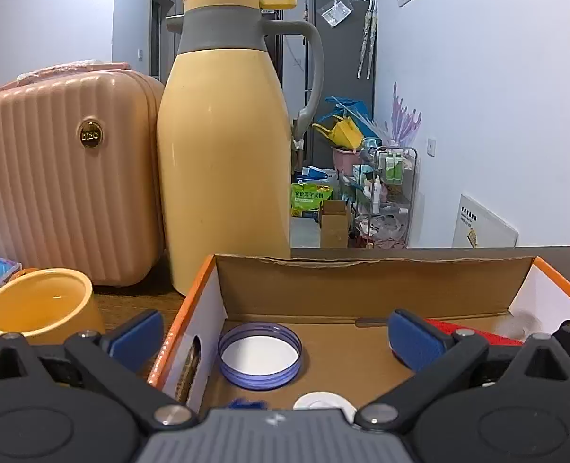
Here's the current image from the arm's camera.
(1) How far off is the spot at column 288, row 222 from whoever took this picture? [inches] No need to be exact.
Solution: 16 in
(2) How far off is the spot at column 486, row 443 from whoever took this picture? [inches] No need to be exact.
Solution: 2 in
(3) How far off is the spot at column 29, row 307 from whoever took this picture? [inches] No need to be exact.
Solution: 9 in
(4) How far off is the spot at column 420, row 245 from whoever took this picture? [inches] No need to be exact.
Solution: 72 in
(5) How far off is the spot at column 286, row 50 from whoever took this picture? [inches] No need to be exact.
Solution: 163 in
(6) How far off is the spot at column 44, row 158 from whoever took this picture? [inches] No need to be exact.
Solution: 12 in
